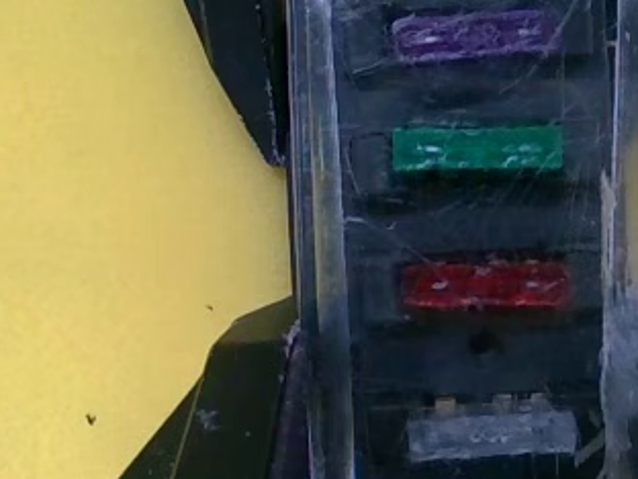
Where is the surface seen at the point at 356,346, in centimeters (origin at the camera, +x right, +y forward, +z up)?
(0.4, 9.0, -1.2)

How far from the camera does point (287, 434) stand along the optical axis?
7.1cm

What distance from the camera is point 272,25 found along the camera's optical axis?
10.5cm

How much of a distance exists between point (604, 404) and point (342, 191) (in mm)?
37

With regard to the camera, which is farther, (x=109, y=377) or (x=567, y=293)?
(x=109, y=377)

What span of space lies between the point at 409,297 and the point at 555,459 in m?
0.02

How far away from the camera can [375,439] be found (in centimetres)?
9.0

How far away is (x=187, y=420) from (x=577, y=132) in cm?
5.0

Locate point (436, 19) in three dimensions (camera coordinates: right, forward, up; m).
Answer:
(0.013, 0.087, 0.024)

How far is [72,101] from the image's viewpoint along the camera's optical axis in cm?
12.1

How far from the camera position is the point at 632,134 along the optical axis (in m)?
0.09

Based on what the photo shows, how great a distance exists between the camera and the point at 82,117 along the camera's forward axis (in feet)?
0.40

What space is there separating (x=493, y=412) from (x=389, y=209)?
0.03 meters

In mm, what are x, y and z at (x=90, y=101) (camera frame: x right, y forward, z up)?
(-33, 121, 20)

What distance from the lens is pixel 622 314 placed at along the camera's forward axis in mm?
84

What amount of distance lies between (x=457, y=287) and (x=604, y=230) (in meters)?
0.02

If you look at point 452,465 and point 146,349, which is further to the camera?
point 146,349

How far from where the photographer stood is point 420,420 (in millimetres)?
89

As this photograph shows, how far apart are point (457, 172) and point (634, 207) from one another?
2.0 cm

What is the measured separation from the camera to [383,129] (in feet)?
0.29
